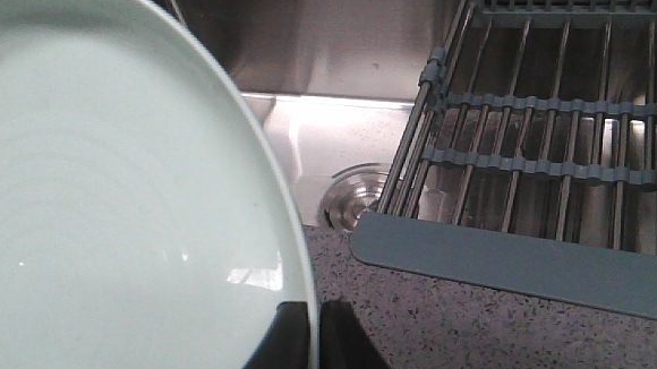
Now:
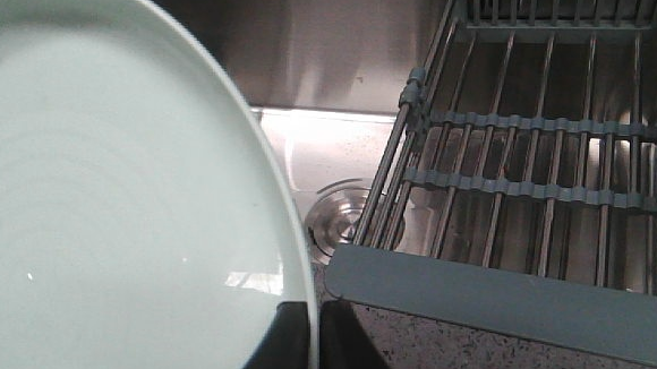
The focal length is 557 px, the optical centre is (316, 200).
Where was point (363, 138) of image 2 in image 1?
[377, 124]
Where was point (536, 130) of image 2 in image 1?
[552, 111]
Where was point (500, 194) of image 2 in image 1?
[517, 171]
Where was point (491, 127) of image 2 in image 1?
[507, 108]
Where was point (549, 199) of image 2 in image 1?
[566, 176]
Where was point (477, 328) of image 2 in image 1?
[499, 289]
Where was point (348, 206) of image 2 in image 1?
[363, 190]
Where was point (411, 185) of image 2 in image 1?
[429, 163]
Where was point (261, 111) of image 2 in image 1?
[274, 98]
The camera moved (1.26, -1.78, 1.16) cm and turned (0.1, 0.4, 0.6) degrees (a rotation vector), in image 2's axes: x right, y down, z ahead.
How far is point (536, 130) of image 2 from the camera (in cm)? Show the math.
Match in image 1: (552, 111)
Lens distortion: small
Corrected for the turn = (552, 111) rotated by (-0.1, -0.4, -0.6) degrees = (546, 110)
Parallax in y = 110 - 130 = -20 px
Pixels from centre = 110 - 200 = -90 px
Depth = (focal length * move down - pixels from centre * move ahead) / parallax = (557 * (-1.78) - (-90) * 1.16) / (-20) = (-991.46 - (-104.4)) / (-20) = -887.06 / (-20) = 44.4 cm
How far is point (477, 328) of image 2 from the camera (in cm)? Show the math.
Match in image 1: (499, 289)
Lens distortion: small
Corrected for the turn = (499, 289) rotated by (-0.1, -0.4, -0.6) degrees = (496, 288)
Parallax in y = 288 - 328 = -40 px
Pixels from centre = 288 - 200 = 88 px
Depth = (focal length * move down - pixels from centre * move ahead) / parallax = (557 * (-1.78) - 88 * 1.16) / (-40) = (-991.46 - 102.08) / (-40) = -1093.54 / (-40) = 27.3 cm
